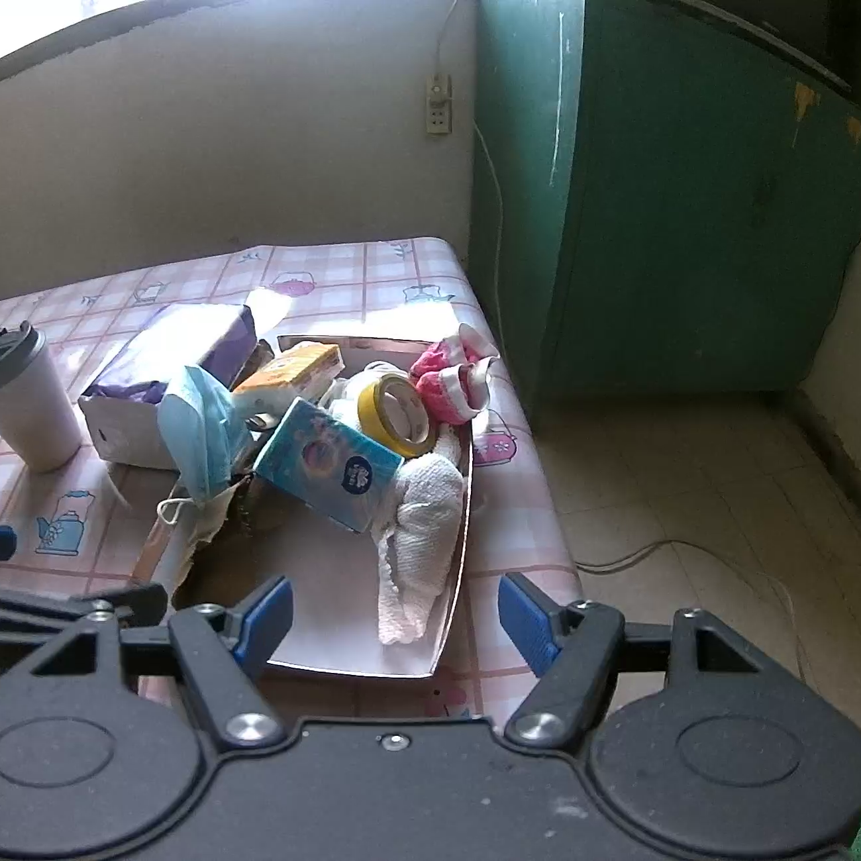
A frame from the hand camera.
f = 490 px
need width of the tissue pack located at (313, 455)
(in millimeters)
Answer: Something like 51 mm.
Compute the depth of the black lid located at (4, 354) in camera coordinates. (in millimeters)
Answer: It's roughly 285 mm from the lens.
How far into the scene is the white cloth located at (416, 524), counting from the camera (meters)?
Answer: Close to 0.276 m.
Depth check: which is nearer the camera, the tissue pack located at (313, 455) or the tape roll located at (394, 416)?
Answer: The closer one is the tissue pack.
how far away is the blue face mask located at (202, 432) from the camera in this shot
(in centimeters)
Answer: That's 28.7 cm.
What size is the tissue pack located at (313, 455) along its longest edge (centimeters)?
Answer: Roughly 7.4 cm at its longest.
